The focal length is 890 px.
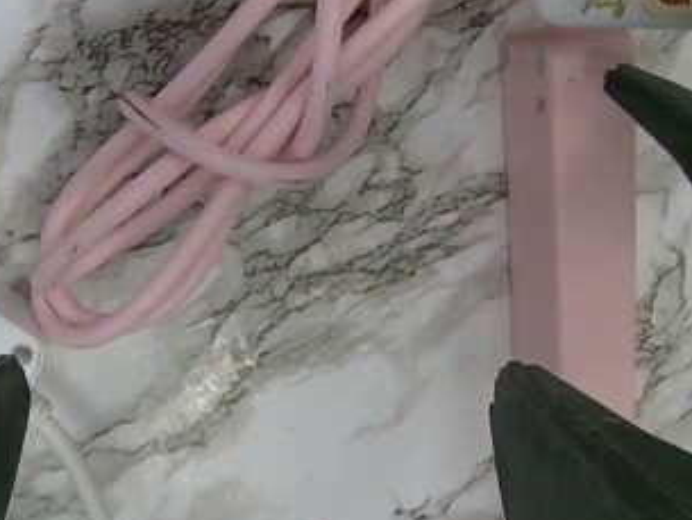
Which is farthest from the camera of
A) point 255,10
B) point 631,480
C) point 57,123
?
point 57,123

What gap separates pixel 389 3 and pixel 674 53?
13.4cm

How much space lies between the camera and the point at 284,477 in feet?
1.080

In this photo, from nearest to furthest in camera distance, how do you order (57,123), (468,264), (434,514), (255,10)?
(255,10)
(57,123)
(468,264)
(434,514)

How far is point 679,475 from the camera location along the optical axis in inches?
3.75

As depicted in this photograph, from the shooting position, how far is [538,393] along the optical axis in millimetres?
126

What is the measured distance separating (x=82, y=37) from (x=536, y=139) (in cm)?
14.5

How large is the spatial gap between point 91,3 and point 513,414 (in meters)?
0.197

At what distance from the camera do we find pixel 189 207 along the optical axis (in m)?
0.266

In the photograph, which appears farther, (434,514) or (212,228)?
(434,514)

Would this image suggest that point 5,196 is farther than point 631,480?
Yes

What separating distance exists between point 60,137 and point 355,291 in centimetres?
11.3

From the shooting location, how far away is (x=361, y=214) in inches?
12.18

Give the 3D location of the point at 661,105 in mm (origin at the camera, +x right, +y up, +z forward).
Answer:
(79, 39, 228)

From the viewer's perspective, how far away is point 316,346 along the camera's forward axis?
1.045 feet

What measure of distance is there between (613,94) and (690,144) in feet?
0.117

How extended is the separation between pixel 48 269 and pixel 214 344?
0.216ft

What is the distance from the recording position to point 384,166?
307mm

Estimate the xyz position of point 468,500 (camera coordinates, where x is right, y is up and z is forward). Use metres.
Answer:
(0.048, -0.095, 0.353)

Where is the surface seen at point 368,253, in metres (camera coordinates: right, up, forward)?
(0.008, 0.002, 0.314)

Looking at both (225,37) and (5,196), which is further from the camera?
(5,196)

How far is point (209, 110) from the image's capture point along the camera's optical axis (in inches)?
11.30

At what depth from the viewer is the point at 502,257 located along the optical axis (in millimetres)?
328
